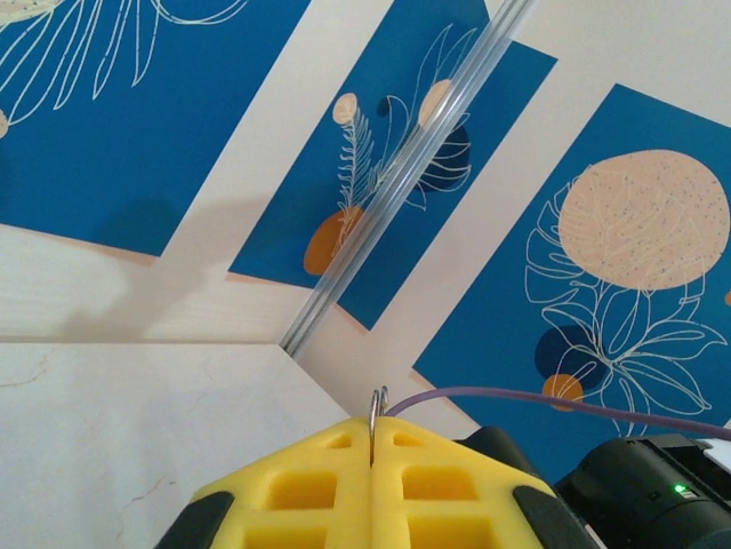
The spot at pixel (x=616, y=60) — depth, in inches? 30.3 in
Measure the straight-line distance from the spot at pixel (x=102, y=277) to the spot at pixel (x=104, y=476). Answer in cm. 23.7 cm
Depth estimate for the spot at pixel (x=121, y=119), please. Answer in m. 0.454 m
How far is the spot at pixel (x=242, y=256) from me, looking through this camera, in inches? 27.8 in
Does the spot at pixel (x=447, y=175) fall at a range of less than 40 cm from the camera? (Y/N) N
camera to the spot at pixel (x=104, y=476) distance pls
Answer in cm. 40.7 cm
